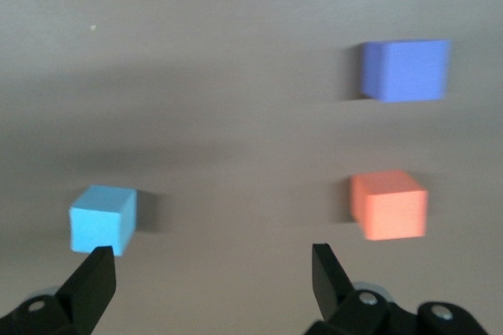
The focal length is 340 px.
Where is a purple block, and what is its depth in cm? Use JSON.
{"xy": [404, 69], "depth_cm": 32.9}
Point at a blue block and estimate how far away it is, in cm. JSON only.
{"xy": [102, 220], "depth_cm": 38.7}
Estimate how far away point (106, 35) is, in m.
0.39
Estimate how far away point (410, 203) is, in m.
0.38
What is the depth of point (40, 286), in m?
0.49
